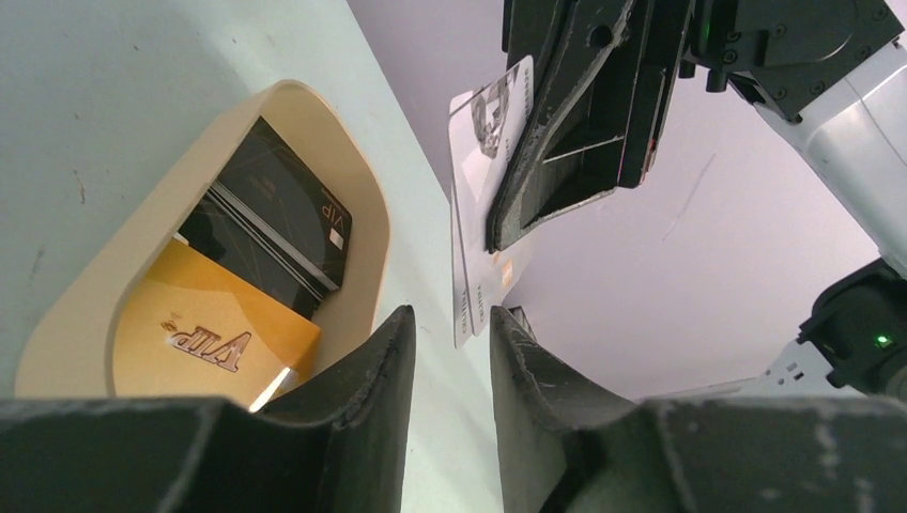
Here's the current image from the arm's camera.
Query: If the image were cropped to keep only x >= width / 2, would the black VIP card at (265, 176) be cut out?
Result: yes
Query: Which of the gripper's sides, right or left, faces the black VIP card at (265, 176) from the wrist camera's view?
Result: left
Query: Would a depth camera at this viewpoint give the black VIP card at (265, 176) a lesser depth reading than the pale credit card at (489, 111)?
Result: no
